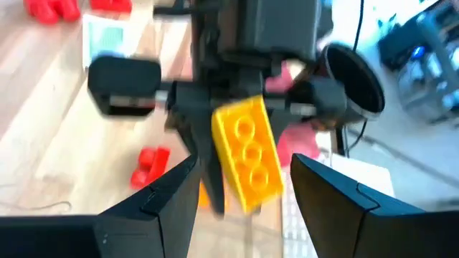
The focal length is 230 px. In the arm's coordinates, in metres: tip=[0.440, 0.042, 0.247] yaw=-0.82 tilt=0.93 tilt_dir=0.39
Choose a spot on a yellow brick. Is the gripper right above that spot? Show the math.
Yellow brick: at (247, 150)
Spot straight below the gripper: (208, 191)
Error right in the picture ≈ 0.010 m
Error up in the picture ≈ 0.018 m
Picture right, in the arm's axes = (cos(yaw), sin(yaw)) = (cos(-0.82), sin(-0.82)) = (0.682, -0.731)
Picture up, in the arm's axes = (-sin(yaw), cos(yaw)) = (0.731, 0.682)
Move = error right × picture right + error up × picture up = 0.010 × (0.682, -0.731) + 0.018 × (0.731, 0.682) = (0.020, 0.005) m
New position = tip + move = (0.440, 0.042) + (0.020, 0.005) = (0.460, 0.047) m
Length of the move = √(0.020² + 0.005²) = 0.021 m
Lined up (within 0.02 m)? 0.021 ≥ 0.02, so no
